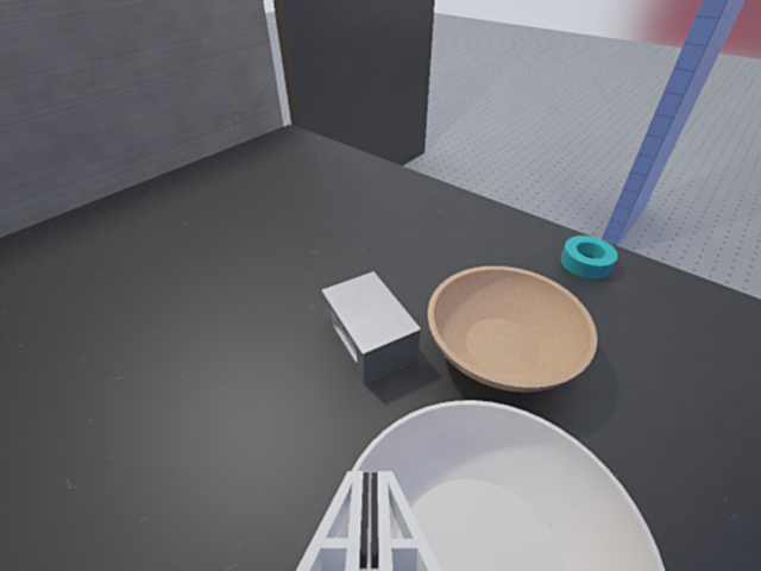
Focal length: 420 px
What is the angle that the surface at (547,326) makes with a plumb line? 53 degrees
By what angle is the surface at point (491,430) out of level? 61 degrees
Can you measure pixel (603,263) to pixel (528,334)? 14 centimetres
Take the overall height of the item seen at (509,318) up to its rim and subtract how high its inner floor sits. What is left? 4 centimetres
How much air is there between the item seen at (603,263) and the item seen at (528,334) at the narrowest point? 8 centimetres
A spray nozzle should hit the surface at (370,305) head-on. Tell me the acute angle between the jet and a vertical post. 0 degrees
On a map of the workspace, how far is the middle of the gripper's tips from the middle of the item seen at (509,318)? 23 centimetres
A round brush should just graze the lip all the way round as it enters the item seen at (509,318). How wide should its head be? 13 centimetres
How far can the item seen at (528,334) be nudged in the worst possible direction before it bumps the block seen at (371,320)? 1 centimetre
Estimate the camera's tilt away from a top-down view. 48 degrees
